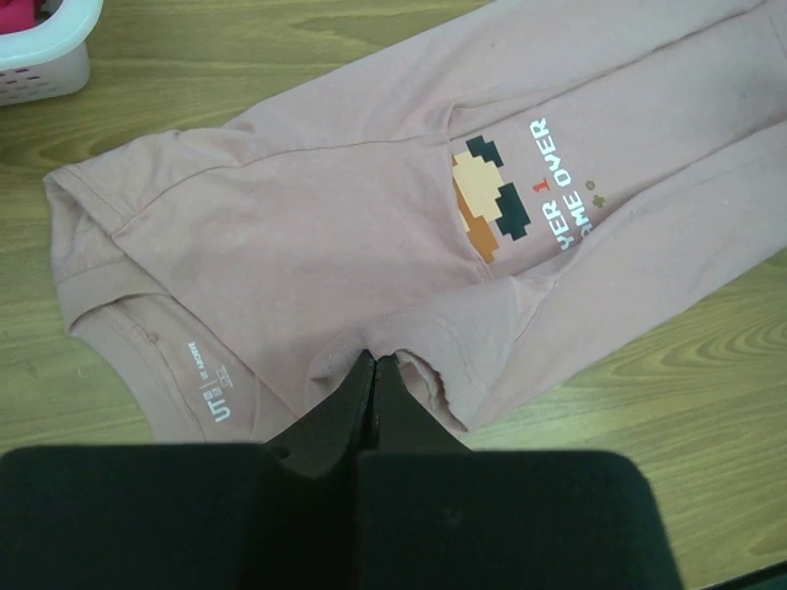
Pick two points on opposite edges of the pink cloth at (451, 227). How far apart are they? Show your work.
Real size ≈ 27.3 cm
Edges: (384, 51), (519, 404)
Apparent size = sqrt((519 - 384)^2 + (404 - 51)^2) = 378 px
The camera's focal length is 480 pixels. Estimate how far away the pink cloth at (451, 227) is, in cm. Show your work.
Depth = focal length * real size / apparent size = 480 * 27.3 / 378 = 34.7 cm
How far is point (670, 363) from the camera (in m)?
0.387
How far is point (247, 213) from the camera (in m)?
0.310
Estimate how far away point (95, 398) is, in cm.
29.2
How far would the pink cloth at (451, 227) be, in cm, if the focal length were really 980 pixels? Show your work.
Depth = focal length * real size / apparent size = 980 * 27.3 / 378 = 70.8 cm
